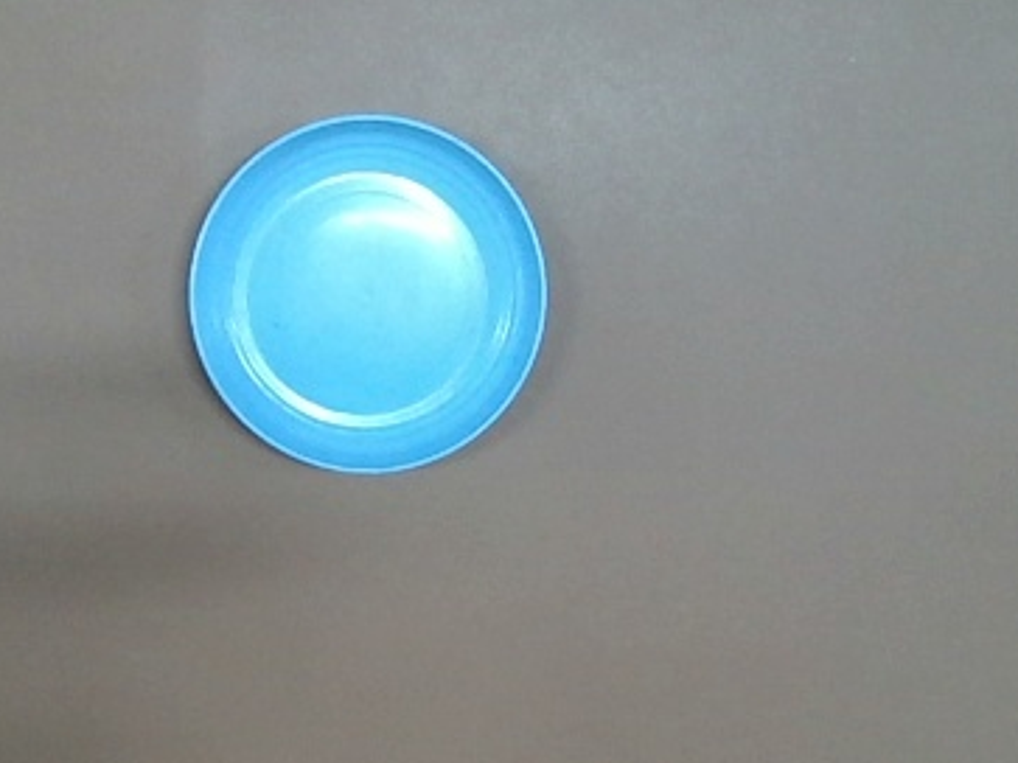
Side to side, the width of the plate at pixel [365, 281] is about 19.5 centimeters.
